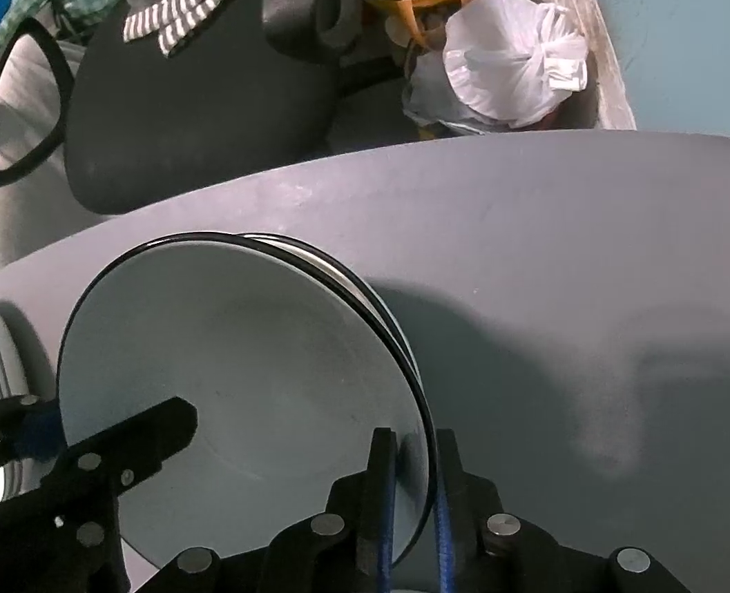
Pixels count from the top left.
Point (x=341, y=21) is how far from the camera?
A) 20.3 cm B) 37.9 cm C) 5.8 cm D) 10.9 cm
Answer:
B
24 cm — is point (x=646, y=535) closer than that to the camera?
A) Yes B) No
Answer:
A
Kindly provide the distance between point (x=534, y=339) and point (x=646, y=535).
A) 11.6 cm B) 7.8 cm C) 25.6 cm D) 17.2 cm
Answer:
A
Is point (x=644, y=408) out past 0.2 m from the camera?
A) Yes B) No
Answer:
B
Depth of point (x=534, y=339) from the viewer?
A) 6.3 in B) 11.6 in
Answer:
A
